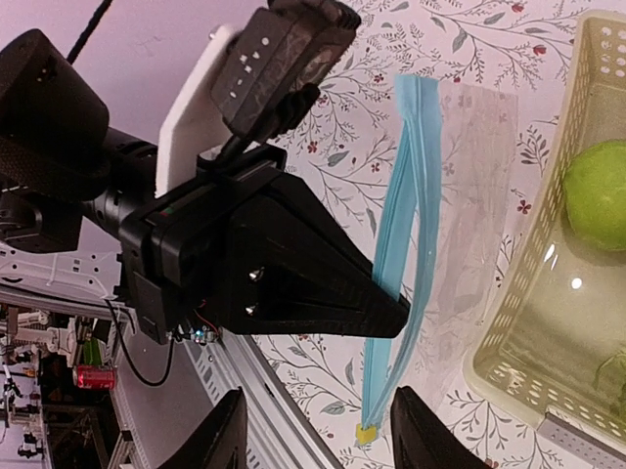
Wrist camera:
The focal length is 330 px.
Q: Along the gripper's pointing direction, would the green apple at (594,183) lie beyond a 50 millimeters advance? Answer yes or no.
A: yes
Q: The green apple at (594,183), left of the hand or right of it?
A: right
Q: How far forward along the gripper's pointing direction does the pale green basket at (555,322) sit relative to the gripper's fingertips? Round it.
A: 10 centimeters
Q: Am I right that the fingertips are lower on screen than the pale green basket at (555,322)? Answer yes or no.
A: yes
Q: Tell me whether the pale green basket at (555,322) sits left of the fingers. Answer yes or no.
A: no
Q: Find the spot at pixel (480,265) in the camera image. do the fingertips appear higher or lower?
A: lower
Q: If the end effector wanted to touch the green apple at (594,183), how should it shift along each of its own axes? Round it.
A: right: 18 centimeters, up: 5 centimeters, forward: 9 centimeters
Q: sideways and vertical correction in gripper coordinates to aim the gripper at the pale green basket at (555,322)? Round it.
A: right: 19 centimeters, down: 7 centimeters
